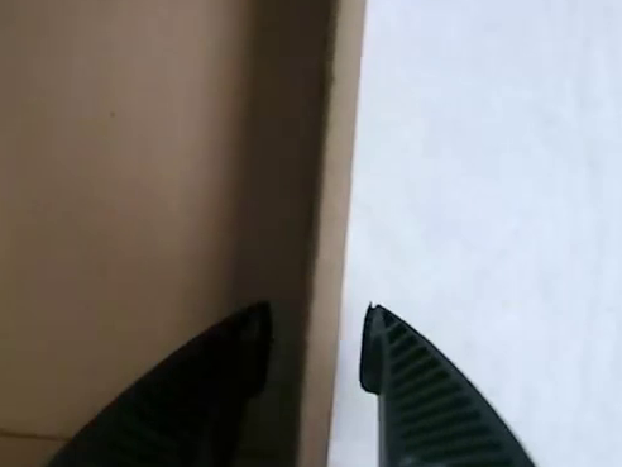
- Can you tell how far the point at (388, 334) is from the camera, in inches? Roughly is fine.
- Roughly 5 inches.
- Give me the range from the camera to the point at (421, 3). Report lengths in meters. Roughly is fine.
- The point at (421, 3) sits about 0.18 meters away.
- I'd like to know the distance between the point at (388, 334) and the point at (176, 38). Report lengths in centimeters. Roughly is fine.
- Straight line: 11 centimeters.
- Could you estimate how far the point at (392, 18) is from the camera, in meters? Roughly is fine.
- It's about 0.17 meters away.
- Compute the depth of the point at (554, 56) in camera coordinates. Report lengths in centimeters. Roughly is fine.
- The depth is 17 centimeters.
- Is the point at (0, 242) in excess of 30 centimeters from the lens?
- No.
